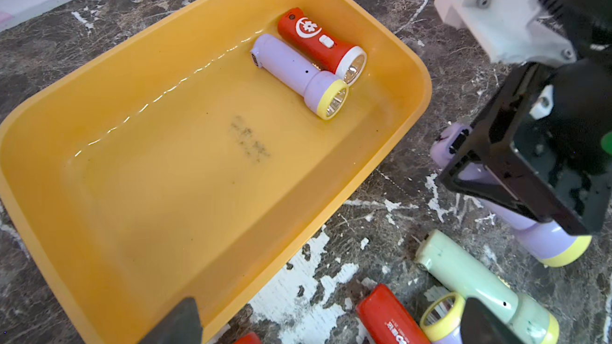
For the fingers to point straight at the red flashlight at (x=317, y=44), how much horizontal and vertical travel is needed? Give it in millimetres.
14 millimetres to the left, 10 millimetres up
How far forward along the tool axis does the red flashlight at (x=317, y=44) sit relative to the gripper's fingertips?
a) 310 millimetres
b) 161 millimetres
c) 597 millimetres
a
